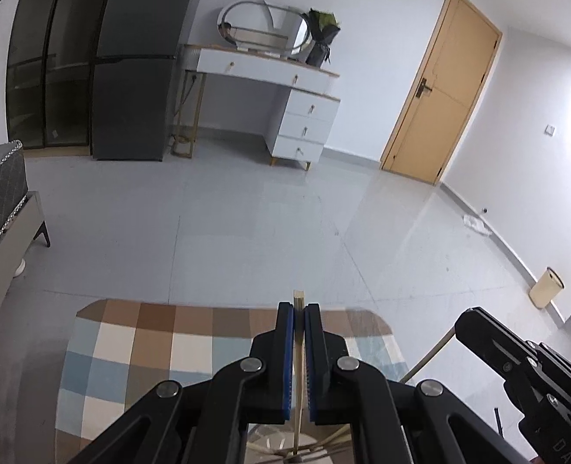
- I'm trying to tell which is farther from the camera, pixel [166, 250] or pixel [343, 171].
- pixel [343, 171]
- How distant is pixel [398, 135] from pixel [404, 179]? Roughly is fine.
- Around 0.5 m, point to point.
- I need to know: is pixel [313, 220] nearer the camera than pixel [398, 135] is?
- Yes
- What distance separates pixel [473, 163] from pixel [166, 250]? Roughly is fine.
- roughly 3.0 m
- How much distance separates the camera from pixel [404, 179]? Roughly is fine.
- Estimated at 2.5 m.
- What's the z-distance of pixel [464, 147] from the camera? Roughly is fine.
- Roughly 2.4 m.
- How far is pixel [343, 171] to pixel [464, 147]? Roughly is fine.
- Roughly 1.6 m.
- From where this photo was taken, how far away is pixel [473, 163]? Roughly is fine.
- 2.3 m from the camera.
